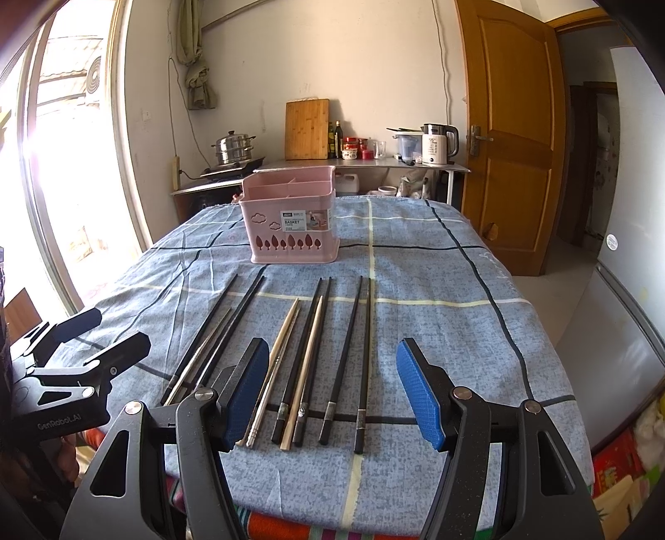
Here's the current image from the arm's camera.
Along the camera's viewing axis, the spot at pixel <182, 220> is 156.8 cm out.
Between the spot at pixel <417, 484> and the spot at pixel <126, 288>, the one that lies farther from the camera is the spot at pixel <126, 288>.
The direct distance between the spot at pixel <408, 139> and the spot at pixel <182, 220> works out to 159.3 cm.
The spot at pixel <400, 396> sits 19.9 cm from the camera.
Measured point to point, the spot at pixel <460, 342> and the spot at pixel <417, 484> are 15.6 cm apart.
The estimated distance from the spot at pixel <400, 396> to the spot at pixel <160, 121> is 187.2 cm.
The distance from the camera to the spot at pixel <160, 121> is 114.5 cm.
